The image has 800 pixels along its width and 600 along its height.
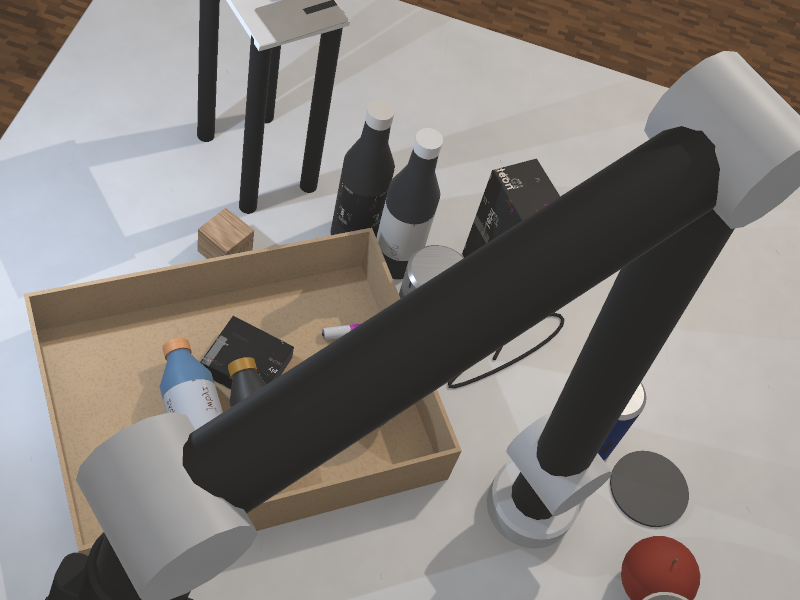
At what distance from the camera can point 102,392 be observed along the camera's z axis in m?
1.254

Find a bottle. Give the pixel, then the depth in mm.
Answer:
(411, 204), 1283 mm

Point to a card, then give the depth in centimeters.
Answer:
(299, 17), 120.0 centimeters

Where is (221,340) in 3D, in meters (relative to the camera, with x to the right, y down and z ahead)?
(-0.202, 0.046, 1.282)

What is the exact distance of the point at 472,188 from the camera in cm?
150.2

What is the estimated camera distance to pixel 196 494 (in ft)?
2.067

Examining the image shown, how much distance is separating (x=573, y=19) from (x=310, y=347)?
173.0cm

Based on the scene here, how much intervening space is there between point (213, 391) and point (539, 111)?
65.5cm

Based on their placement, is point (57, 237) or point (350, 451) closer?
point (350, 451)

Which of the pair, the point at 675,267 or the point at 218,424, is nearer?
the point at 218,424

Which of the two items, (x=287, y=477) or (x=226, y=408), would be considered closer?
(x=287, y=477)

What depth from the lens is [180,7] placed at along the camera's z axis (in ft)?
5.229

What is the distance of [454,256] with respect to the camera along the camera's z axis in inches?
51.15

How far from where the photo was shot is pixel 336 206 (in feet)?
4.504

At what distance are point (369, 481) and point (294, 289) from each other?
28.6cm

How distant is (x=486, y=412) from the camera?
52.06 inches

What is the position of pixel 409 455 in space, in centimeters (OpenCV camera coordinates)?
(1.1, 17.4, 127.3)

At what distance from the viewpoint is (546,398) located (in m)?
1.346

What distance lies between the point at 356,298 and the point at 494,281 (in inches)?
28.56
